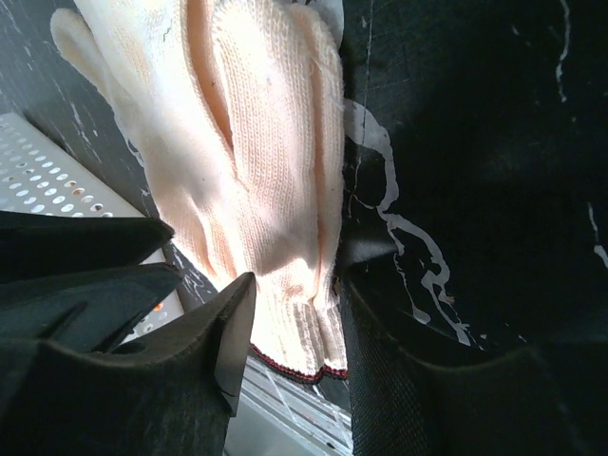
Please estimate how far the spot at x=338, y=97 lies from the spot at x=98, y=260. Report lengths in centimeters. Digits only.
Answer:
13.3
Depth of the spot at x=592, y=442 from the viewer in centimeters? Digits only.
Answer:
2.8
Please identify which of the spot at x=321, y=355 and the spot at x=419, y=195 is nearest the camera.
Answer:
spot at x=419, y=195
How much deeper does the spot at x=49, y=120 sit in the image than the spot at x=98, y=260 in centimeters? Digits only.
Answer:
16.7
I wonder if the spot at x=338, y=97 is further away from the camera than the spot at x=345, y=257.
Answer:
No.
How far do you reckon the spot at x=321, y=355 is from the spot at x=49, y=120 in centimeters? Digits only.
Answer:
33.2
